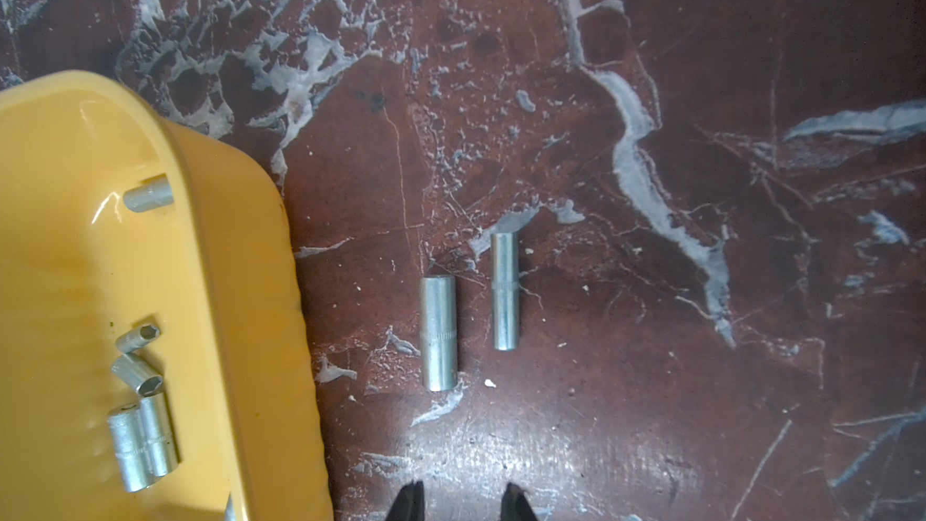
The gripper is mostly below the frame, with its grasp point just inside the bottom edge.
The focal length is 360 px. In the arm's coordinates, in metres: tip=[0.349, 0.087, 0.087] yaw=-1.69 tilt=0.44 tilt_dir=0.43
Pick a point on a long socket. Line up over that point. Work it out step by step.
Long socket: at (156, 422)
Going straight down, the gripper lands at: (498, 398)
Gap right in the image ≈ -0.205 m
Gap up in the image ≈ -0.030 m
Image right, in the arm's axes = (cos(yaw), sin(yaw)) = (cos(-1.69), sin(-1.69)) = (-0.119, -0.993)
Image up, in the arm's axes = (-sin(yaw), cos(yaw)) = (0.993, -0.119)
Move = gap right × image right + gap up × image up = -0.205 × (-0.119, -0.993) + (-0.030) × (0.993, -0.119) = (-0.005, 0.207) m
New position = tip + move = (0.349, 0.087) + (-0.005, 0.207) = (0.344, 0.294) m
Length of the move = √((-0.005)² + 0.207²) = 0.207 m
Lined up to begin with (within 0.02 m)? 0.207 ≥ 0.02, so no
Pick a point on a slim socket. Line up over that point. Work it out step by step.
Slim socket: at (436, 286)
Going straight down, the gripper lands at: (498, 398)
Gap right in the image ≈ -0.025 m
Gap up in the image ≈ 0.050 m
Image right, in the arm's axes = (cos(yaw), sin(yaw)) = (cos(-1.69), sin(-1.69)) = (-0.119, -0.993)
Image up, in the arm's axes = (-sin(yaw), cos(yaw)) = (0.993, -0.119)
Move = gap right × image right + gap up × image up = -0.025 × (-0.119, -0.993) + 0.050 × (0.993, -0.119) = (0.053, 0.019) m
New position = tip + move = (0.349, 0.087) + (0.053, 0.019) = (0.402, 0.106) m
Length of the move = √(0.053² + 0.019²) = 0.056 m
Lined up to begin with (within 0.02 m)? 0.056 ≥ 0.02, so no
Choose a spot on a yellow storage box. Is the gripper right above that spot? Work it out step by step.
Yellow storage box: at (75, 267)
Going straight down, the gripper lands at: (498, 398)
Gap right in the image ≈ -0.246 m
Gap up in the image ≈ 0.057 m
Image right, in the arm's axes = (cos(yaw), sin(yaw)) = (cos(-1.69), sin(-1.69)) = (-0.119, -0.993)
Image up, in the arm's axes = (-sin(yaw), cos(yaw)) = (0.993, -0.119)
Move = gap right × image right + gap up × image up = -0.246 × (-0.119, -0.993) + 0.057 × (0.993, -0.119) = (0.086, 0.237) m
New position = tip + move = (0.349, 0.087) + (0.086, 0.237) = (0.435, 0.324) m
Length of the move = √(0.086² + 0.237²) = 0.252 m
Lined up (within 0.02 m)? 0.252 ≥ 0.02, so no
